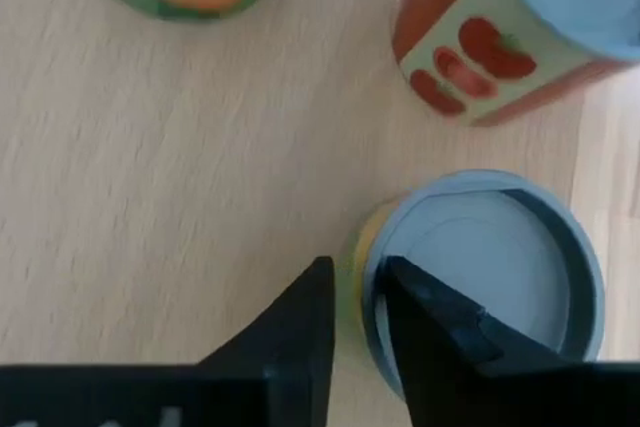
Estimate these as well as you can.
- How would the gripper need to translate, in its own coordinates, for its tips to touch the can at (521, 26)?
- About 34 mm to the right, 58 mm up and 9 mm forward.
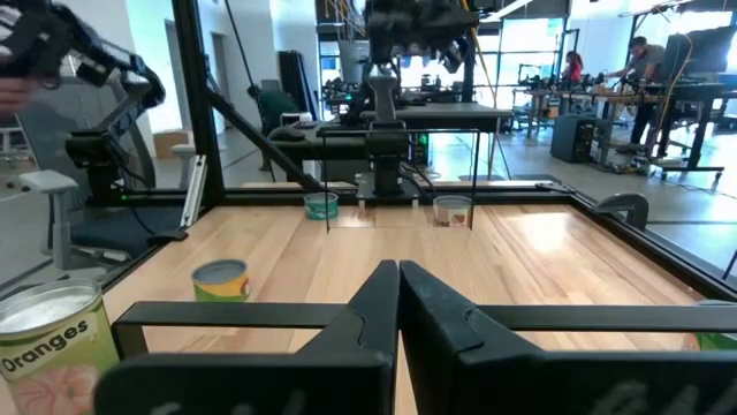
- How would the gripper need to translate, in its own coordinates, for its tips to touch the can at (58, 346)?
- About 218 mm to the left, 117 mm down and 104 mm forward.
